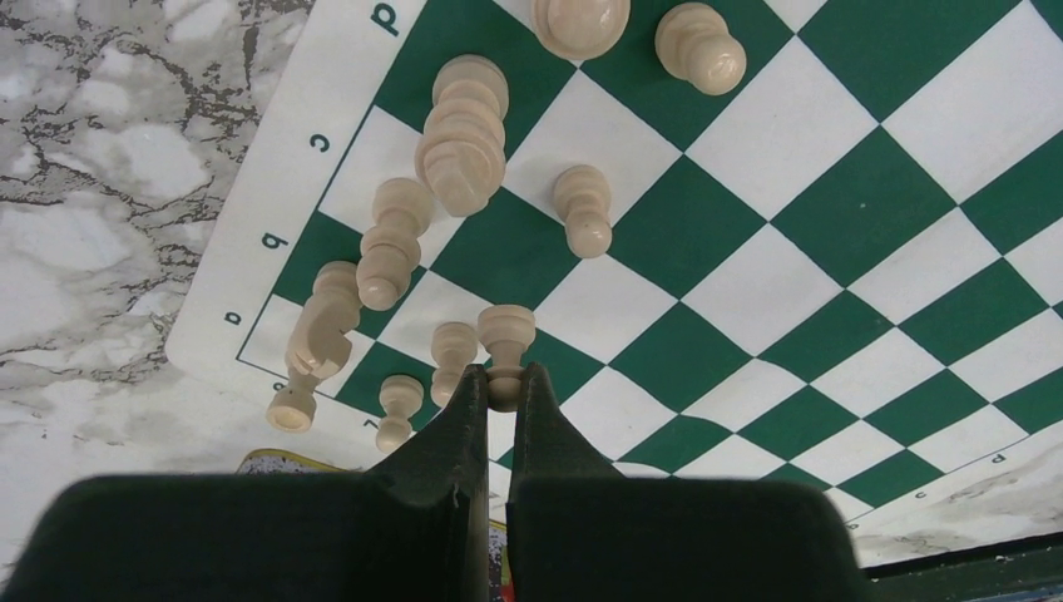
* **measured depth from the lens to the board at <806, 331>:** 190 mm
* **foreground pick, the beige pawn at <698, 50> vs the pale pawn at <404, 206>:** the beige pawn
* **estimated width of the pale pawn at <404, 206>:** 14 mm
